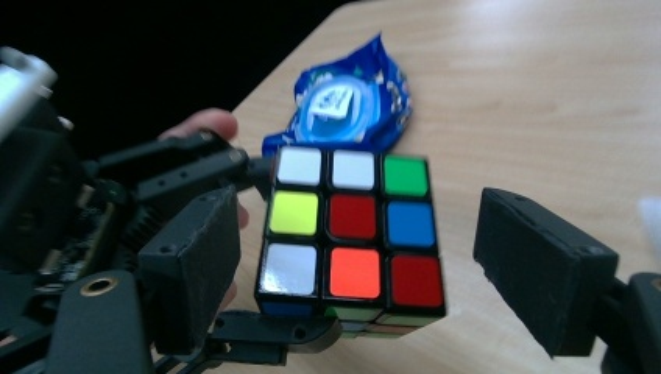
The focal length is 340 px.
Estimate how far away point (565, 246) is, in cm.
6.5
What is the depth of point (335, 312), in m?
0.102
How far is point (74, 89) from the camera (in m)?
0.679
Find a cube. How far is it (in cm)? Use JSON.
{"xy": [351, 234], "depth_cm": 10.6}
